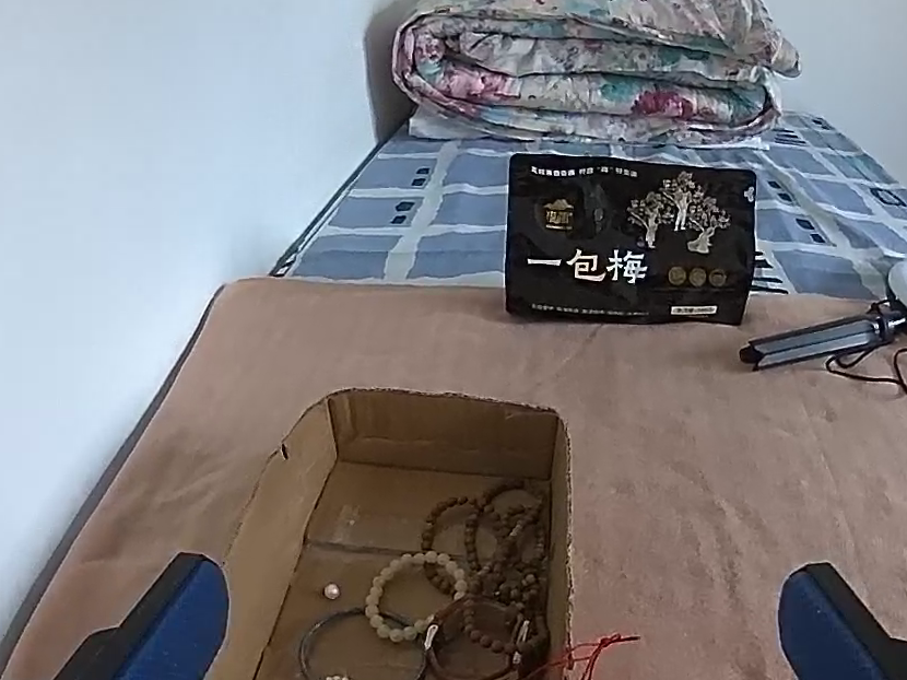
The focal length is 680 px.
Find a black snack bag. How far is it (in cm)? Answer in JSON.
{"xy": [605, 237], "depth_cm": 60.5}
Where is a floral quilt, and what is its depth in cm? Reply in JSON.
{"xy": [588, 50], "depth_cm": 110.3}
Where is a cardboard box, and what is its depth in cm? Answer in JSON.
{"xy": [344, 494], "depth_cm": 44.7}
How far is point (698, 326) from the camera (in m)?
0.632
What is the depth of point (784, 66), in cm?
108.6
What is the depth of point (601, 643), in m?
0.358
